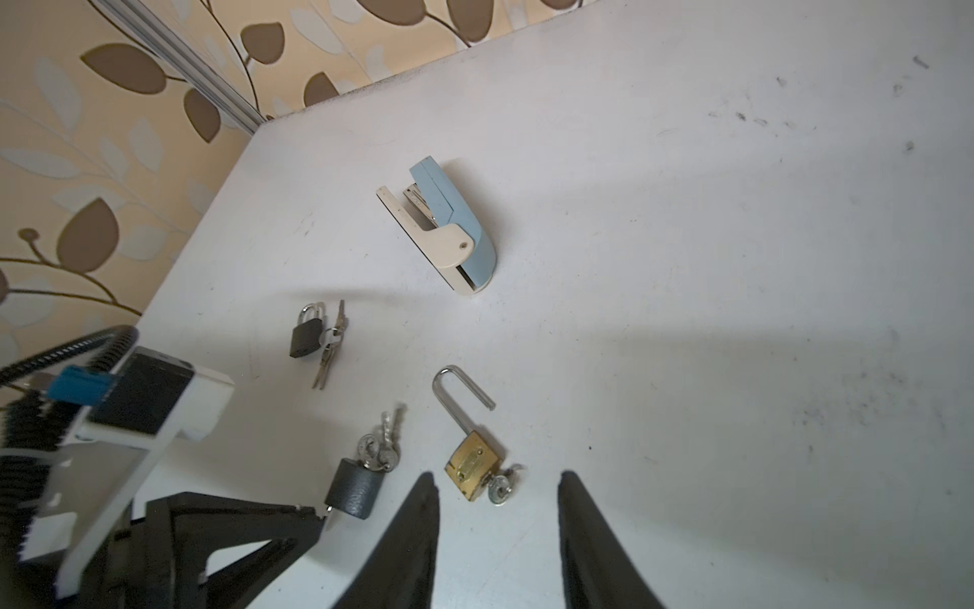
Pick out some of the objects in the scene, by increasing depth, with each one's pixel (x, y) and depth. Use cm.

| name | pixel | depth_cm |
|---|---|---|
| silver key | [499, 488] | 20.9 |
| brass padlock | [474, 464] | 21.3 |
| black padlock | [354, 489] | 23.8 |
| silver key | [388, 456] | 25.1 |
| silver key | [368, 450] | 26.0 |
| blue and white stapler | [443, 226] | 27.5 |
| silver key | [336, 332] | 32.9 |
| black padlock | [306, 338] | 33.0 |

